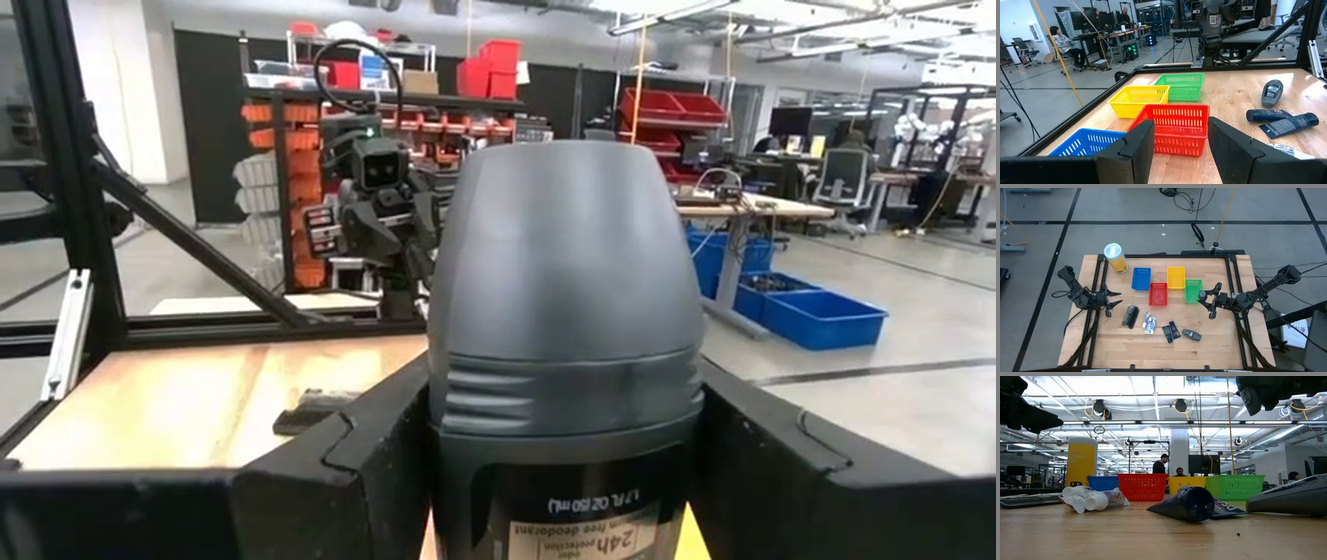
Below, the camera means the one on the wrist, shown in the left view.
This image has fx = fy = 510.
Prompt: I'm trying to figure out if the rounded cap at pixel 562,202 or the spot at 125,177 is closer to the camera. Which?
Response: The rounded cap at pixel 562,202 is nearer.

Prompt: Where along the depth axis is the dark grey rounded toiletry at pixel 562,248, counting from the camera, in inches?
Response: Roughly 2.9 inches from the viewpoint.

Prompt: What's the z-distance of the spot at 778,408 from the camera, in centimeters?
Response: Depth: 7.4 centimeters.

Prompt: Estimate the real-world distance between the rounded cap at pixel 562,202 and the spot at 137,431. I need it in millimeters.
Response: roughly 580 millimeters

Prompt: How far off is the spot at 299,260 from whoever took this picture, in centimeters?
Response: It's roughly 251.7 centimeters from the lens.

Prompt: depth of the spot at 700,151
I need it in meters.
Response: 3.869 meters.

